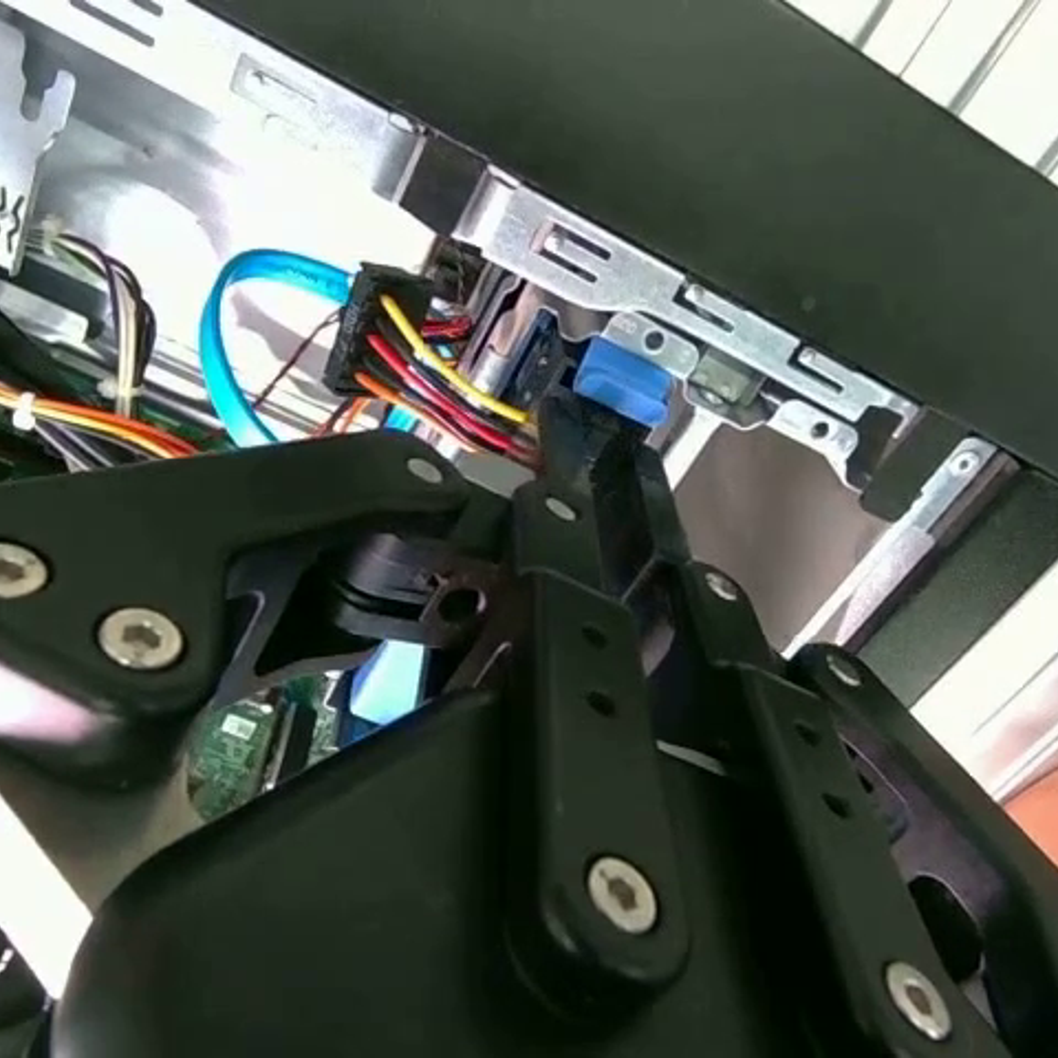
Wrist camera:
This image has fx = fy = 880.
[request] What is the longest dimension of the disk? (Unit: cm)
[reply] 1.7
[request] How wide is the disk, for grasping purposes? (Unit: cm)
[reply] 1.0
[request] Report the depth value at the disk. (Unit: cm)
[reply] 15.1
